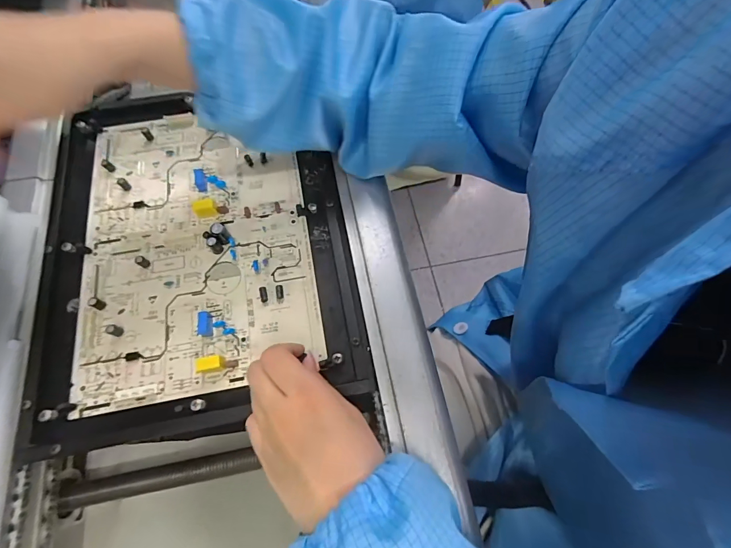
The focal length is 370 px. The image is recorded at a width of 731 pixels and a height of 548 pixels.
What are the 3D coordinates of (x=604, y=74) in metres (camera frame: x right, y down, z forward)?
(0.117, -0.098, 0.182)

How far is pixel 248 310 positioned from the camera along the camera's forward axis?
312 mm

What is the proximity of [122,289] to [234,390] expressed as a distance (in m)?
0.135

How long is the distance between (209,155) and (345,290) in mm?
200

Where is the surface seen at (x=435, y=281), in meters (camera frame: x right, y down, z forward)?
(0.200, 0.020, 1.068)

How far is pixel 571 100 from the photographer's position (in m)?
0.192

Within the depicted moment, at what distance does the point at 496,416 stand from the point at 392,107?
1.117 feet

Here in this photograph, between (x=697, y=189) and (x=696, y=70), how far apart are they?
2.12 inches

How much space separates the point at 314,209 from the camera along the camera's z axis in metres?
0.337

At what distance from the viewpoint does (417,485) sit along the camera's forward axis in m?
0.197

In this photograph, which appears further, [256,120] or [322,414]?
[256,120]

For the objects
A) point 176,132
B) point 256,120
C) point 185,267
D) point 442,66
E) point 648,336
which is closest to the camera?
point 648,336

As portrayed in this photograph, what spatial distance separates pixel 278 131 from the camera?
0.283 metres

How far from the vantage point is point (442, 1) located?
61.2 centimetres

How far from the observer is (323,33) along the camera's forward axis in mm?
254

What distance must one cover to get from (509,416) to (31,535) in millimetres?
423

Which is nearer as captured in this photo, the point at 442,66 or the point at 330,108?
the point at 442,66

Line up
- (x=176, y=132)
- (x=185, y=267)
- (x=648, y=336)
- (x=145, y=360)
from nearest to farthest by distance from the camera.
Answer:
(x=648, y=336)
(x=145, y=360)
(x=185, y=267)
(x=176, y=132)

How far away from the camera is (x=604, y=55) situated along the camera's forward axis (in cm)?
17.9

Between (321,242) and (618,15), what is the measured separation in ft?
0.805

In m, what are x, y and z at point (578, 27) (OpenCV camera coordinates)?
(0.113, -0.131, 0.196)

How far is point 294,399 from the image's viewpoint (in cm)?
21.7

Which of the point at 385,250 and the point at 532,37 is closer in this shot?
the point at 532,37
